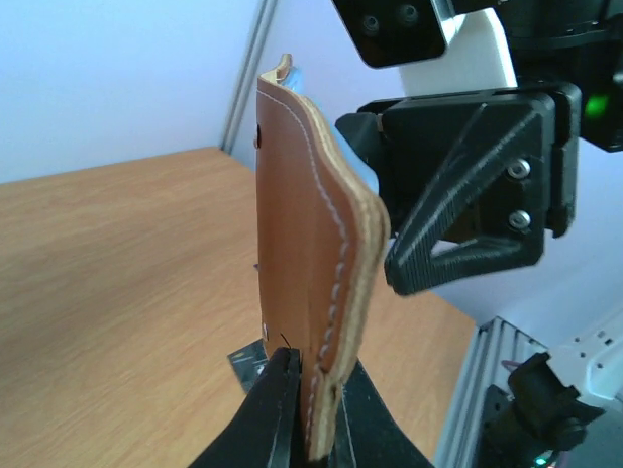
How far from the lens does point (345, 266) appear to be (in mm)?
63

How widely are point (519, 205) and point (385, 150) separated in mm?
68

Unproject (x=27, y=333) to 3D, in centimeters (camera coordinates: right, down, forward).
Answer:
(-30.2, 10.5, 41.7)

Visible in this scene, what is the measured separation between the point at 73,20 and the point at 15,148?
0.662 ft

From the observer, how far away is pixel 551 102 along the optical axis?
14.2cm

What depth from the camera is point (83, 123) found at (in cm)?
64.0

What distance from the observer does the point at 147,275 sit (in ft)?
1.781

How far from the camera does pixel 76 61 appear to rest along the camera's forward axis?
22.55 inches

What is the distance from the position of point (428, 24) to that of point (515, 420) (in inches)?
19.98

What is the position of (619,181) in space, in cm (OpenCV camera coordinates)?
(49.4, -8.4, 62.7)

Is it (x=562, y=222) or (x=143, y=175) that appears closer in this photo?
(x=562, y=222)

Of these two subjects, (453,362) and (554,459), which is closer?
(554,459)

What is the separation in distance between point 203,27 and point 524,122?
0.742 metres

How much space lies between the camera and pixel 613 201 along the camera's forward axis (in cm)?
64.0

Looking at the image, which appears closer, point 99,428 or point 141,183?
point 99,428

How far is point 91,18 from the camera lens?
556mm

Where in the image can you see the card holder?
(314, 252)

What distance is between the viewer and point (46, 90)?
563 millimetres
